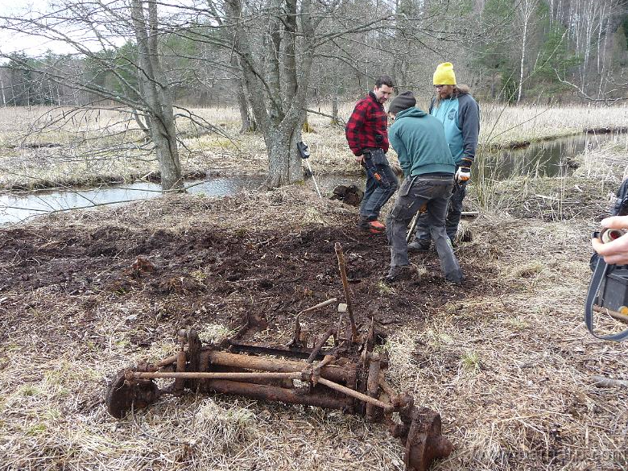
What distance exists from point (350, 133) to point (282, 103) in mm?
2432

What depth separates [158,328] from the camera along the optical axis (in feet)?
12.8

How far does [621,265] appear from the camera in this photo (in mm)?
1872

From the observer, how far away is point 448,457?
8.07ft

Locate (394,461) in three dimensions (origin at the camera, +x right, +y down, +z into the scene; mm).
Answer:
(449, 1255, 2476)

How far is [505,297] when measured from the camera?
426cm

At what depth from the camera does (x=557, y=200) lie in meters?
7.40

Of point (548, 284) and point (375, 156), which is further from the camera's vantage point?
point (375, 156)

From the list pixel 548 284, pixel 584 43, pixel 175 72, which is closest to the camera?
pixel 548 284

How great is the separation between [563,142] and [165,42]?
14.8 meters

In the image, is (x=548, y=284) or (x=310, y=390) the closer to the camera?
(x=310, y=390)

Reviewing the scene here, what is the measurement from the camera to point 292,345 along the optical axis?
3067 mm

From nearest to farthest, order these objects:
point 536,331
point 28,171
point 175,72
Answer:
point 536,331 → point 175,72 → point 28,171

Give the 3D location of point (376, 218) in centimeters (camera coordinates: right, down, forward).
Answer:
(93, -25, 667)

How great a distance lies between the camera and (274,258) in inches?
213

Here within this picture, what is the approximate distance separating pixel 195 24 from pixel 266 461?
5.57m

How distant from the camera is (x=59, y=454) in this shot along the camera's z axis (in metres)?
2.57

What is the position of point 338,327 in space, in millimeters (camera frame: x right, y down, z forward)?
(169, 632, 3076)

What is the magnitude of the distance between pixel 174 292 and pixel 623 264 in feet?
12.5

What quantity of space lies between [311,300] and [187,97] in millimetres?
29664

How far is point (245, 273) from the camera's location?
5.00 m

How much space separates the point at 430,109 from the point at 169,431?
4839 millimetres

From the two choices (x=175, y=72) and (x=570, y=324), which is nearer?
(x=570, y=324)
